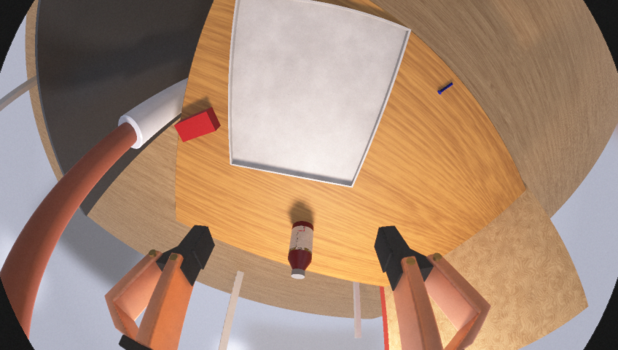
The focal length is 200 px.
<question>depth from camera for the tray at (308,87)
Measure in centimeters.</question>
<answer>28.6cm</answer>
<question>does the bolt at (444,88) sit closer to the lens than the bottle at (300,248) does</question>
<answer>yes</answer>
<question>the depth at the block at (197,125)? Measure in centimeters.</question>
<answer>31.4cm</answer>
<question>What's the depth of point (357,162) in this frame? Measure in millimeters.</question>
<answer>368mm</answer>
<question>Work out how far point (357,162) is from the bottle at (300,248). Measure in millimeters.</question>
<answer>225mm</answer>
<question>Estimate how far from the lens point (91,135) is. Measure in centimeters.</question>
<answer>31.5cm</answer>
